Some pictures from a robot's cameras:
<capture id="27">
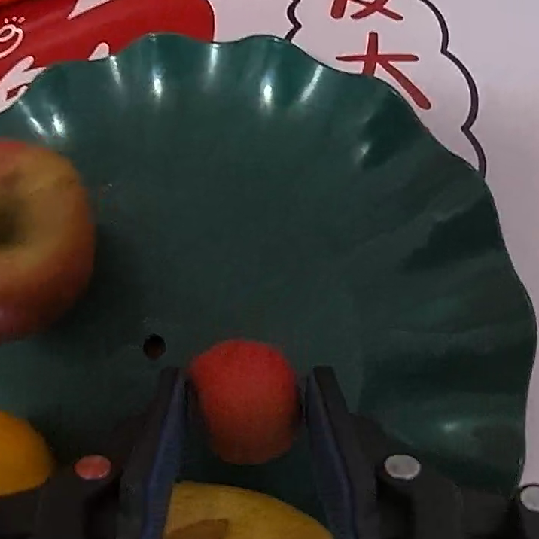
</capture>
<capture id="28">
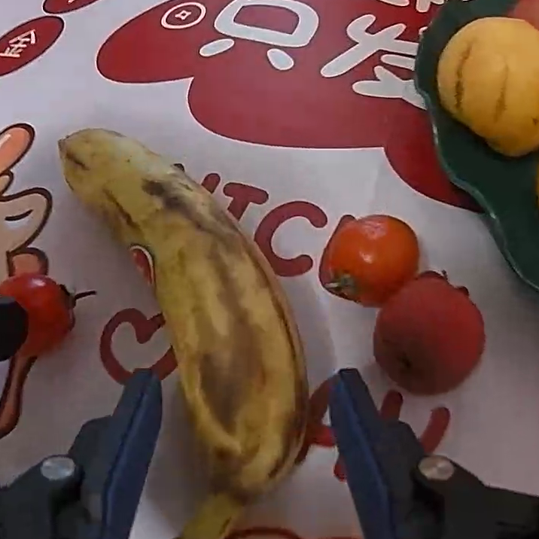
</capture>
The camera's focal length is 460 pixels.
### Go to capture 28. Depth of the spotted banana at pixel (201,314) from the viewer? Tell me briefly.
In camera coordinates, the spotted banana at pixel (201,314) has a depth of 12 centimeters.

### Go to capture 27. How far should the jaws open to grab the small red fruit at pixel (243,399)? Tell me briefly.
Measured across, the small red fruit at pixel (243,399) comes to 3 centimeters.

